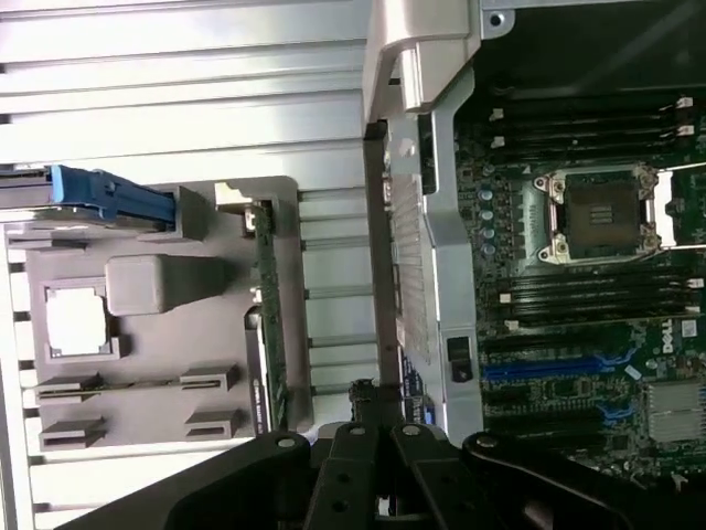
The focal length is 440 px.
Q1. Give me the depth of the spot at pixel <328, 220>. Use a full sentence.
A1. Along the camera's viewing axis, the spot at pixel <328, 220> is 0.352 meters out.

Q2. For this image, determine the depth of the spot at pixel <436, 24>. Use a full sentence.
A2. The z-distance from the camera to the spot at pixel <436, 24> is 0.182 meters.

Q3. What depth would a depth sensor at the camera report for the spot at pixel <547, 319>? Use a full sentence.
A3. Along the camera's viewing axis, the spot at pixel <547, 319> is 0.337 meters out.

